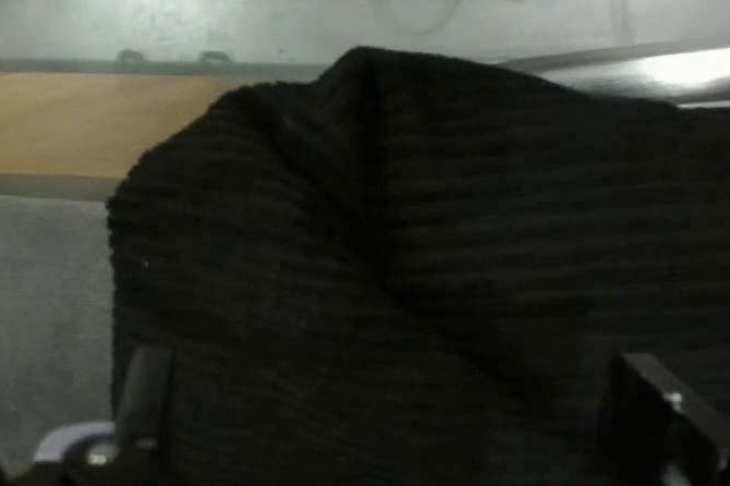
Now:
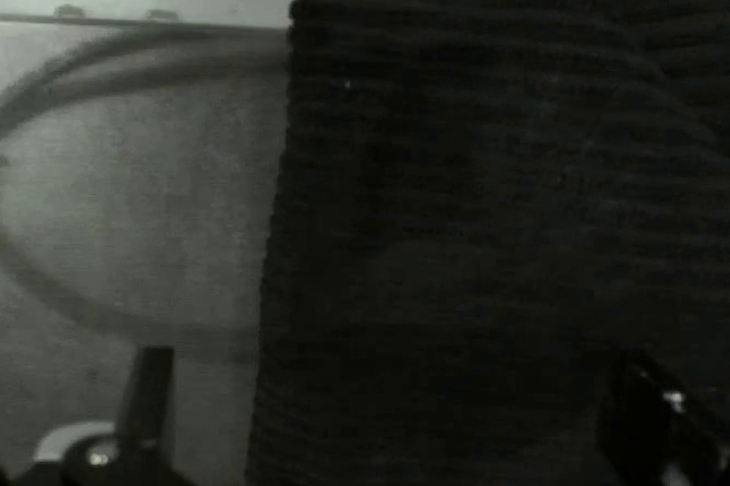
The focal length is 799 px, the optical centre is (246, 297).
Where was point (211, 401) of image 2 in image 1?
hidden
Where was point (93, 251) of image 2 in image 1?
[3, 363]
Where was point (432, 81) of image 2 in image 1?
[201, 267]
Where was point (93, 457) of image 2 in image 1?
on the gripper
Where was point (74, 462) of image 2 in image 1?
on the gripper
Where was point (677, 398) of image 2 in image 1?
on the gripper
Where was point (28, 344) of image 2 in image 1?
out of view
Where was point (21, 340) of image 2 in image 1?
out of view
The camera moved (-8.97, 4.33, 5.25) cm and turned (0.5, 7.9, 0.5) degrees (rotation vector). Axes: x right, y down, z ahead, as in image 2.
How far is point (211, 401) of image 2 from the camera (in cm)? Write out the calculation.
Same point in image 1: hidden, so can't triangulate
Estimated depth: about 25.5 cm
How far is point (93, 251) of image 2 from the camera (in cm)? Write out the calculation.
Same point in image 1: (3, 363)
Lens distortion: small
Without the rotation = (3, 363) rotated by (-0.5, -7.9, -0.5) degrees = (-123, 377)
Disparity in x = -123 - 93 = -216 px
Pixels from centre = -123 - 246 = -369 px
Depth = (focal length * move right - pixels from centre * move ahead) / disparity = (799 * (-8.97) - (-369) * 5.25) / (-216) = (-7167.03 - (-1937.25)) / (-216) = -5229.78 / (-216) = 24.2 cm
